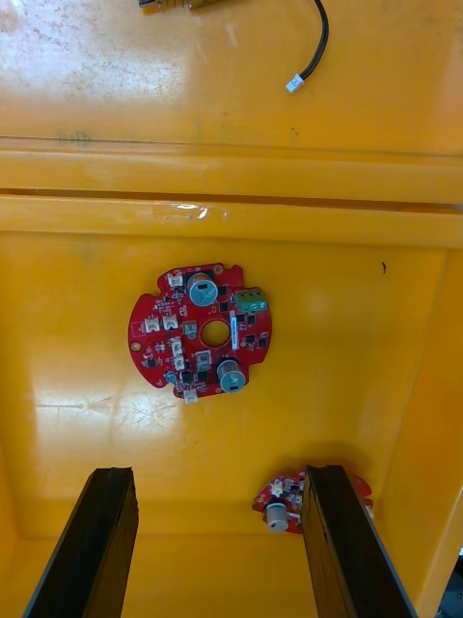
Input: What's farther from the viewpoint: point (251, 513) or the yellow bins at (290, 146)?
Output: point (251, 513)
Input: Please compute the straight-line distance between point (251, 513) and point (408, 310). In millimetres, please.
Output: 208 mm
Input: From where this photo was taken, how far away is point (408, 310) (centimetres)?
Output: 25.1 cm
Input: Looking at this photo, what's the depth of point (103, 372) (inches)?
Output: 10.2 in
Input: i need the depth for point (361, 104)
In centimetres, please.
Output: 20.5 cm
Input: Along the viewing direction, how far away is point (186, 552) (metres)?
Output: 0.313 m
